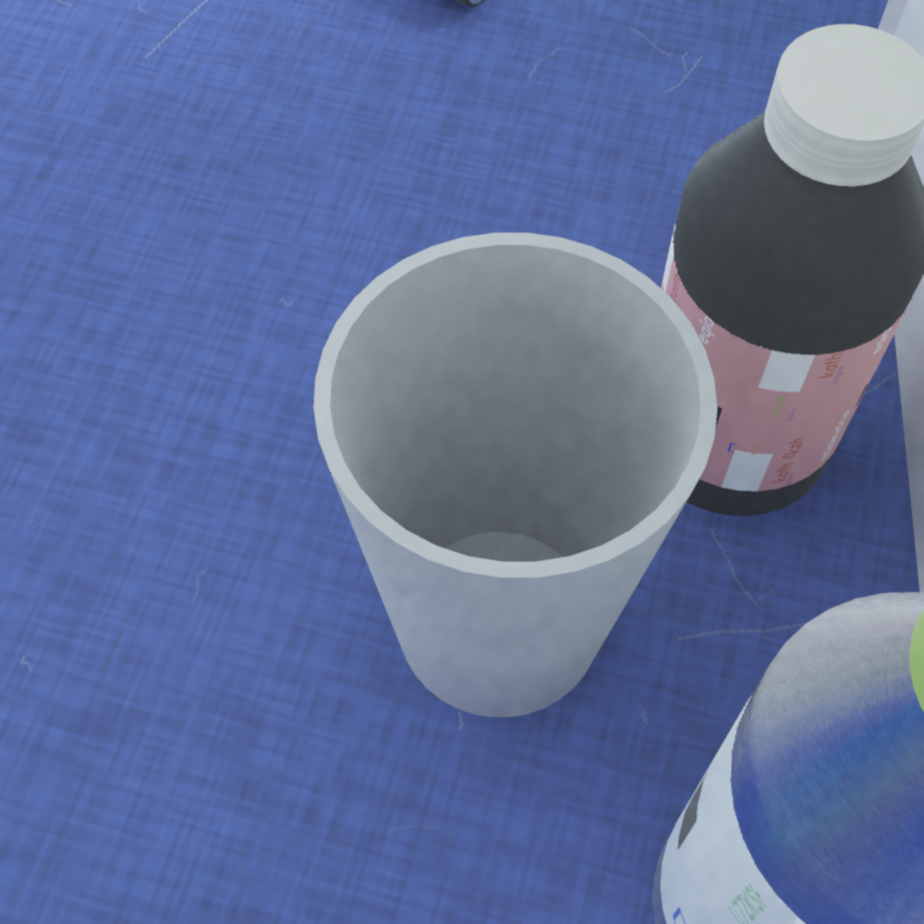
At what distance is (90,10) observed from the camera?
454 millimetres

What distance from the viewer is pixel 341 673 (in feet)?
1.126

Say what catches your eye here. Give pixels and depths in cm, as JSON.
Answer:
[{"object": "cup", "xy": [511, 454], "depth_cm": 32.8}]

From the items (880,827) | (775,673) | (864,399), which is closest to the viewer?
(880,827)

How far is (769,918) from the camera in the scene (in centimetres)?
22.8

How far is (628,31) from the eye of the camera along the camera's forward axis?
0.450 metres

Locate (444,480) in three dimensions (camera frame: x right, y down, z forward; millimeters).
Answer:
(-4, 5, 330)

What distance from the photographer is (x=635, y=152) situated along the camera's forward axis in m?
0.425

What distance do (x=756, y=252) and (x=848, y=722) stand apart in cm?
12.0

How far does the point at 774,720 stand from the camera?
0.208m

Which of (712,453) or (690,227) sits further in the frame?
(712,453)

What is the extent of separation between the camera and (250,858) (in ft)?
1.054

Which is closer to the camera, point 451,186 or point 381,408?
point 381,408

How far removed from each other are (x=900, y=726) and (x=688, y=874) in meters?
0.098

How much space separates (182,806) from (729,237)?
7.26 inches

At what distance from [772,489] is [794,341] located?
0.229 feet

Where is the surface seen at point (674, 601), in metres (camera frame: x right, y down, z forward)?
(0.055, 0.036, 0.353)

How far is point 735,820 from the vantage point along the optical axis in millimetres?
224
